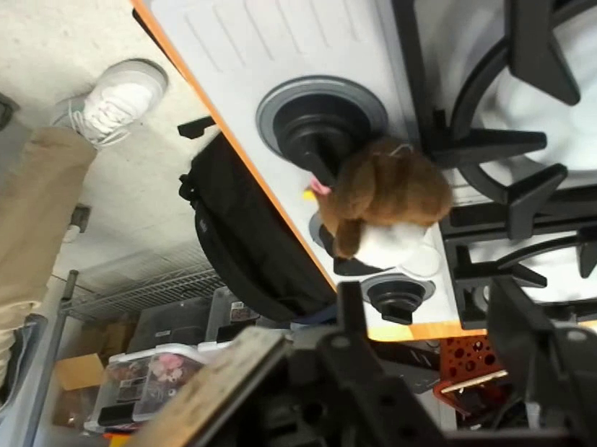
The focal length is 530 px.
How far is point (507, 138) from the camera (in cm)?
20.1
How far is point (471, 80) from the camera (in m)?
0.188
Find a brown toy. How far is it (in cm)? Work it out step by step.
Location: (390, 189)
Opposite edges: (364, 149), (393, 224)
Span in pixels = sqrt((393 - 364)**2 + (224 - 149)**2) = 80 px
Actual span ~ 3.2 cm
Depth = focal length * actual span / span in pixels = 530 * 3.2 / 80 = 21.2 cm
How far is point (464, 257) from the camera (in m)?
0.299
